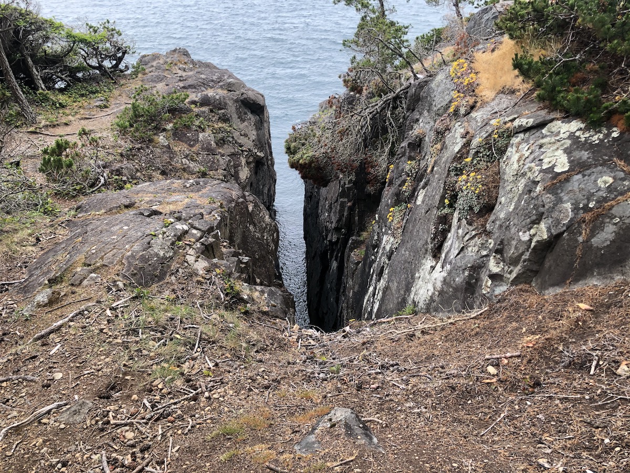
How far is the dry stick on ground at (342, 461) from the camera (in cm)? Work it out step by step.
Endpoints: (329, 467), (356, 455)
True span ≈ 29.1 cm
Span in pixels = sqrt((356 - 329)^2 + (467 - 455)^2) = 30 px
Focal length ≈ 410 px
Distance = focal length * true span / span in pixels = 410 * 29.1 / 30 = 397.7 cm
